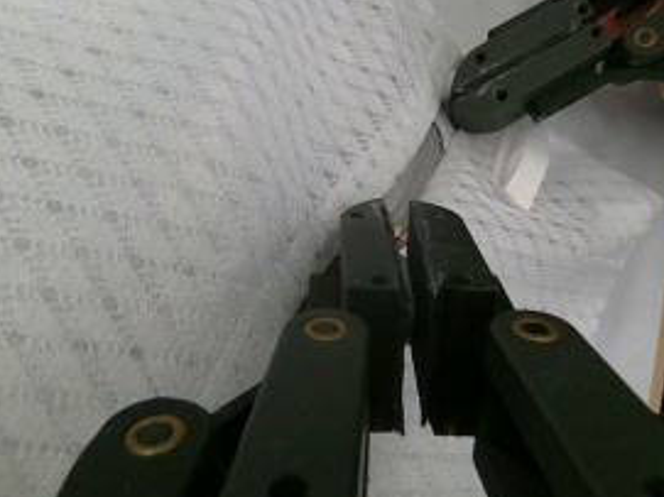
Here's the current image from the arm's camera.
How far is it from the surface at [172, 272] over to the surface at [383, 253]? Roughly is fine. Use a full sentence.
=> The distance of the surface at [172, 272] from the surface at [383, 253] is about 43 mm.
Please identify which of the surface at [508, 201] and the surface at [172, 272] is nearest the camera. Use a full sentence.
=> Looking at the surface at [508, 201] and the surface at [172, 272], the camera sits closer to the surface at [172, 272].
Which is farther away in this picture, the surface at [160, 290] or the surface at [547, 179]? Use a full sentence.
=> Between the surface at [160, 290] and the surface at [547, 179], the one lying at greater depth is the surface at [547, 179].
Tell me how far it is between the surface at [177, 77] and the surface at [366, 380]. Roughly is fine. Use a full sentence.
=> The 3D distance between the surface at [177, 77] and the surface at [366, 380] comes to 82 mm.
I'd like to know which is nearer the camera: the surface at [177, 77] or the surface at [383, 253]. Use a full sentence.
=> Of the surface at [177, 77] and the surface at [383, 253], the shallower in depth is the surface at [383, 253].
